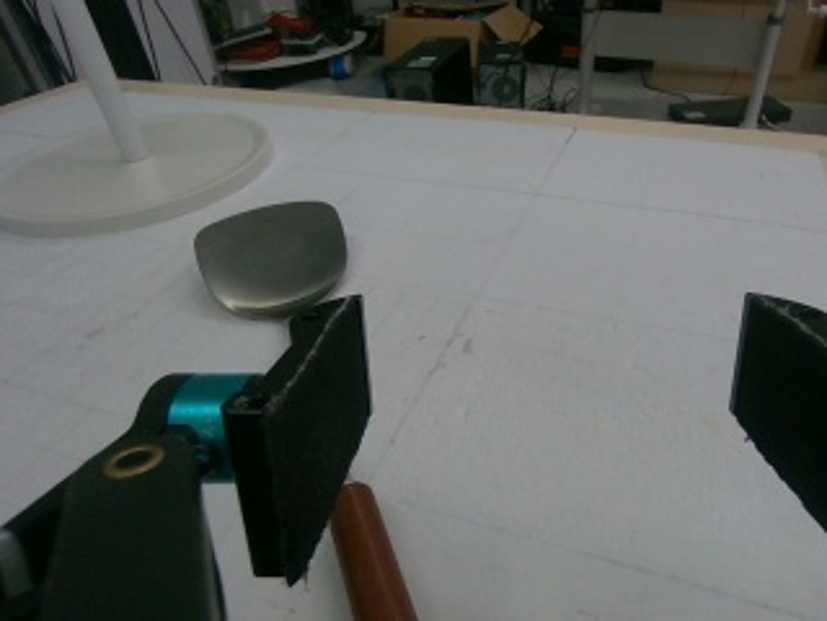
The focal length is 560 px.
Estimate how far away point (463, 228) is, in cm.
36.5
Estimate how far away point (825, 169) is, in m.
0.417
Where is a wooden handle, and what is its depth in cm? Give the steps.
Location: (378, 591)
Opposite edges: (342, 566), (390, 549)
Size in pixels = √((390 − 342)² + (566 − 549)²) = 51 px
Physical size ≈ 1.6 cm
Depth = focal length × physical size ÷ size in pixels = 560 × 1.6 ÷ 51 = 17.6 cm
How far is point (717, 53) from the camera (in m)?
1.842
